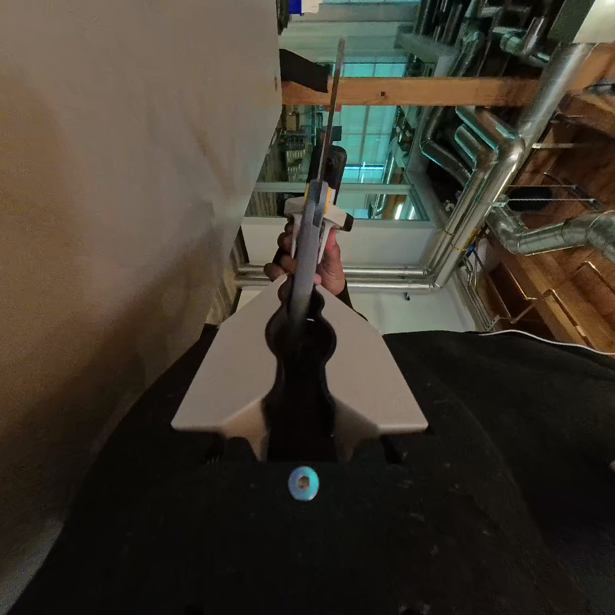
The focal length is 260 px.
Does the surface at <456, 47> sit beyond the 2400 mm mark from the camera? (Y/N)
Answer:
Y
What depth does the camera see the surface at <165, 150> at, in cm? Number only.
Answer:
14.7
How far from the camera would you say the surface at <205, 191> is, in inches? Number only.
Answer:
7.8
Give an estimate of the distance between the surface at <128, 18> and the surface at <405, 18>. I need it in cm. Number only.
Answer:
729.3
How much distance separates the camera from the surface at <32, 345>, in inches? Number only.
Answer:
3.2
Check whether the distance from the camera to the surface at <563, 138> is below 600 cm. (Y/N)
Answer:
Y
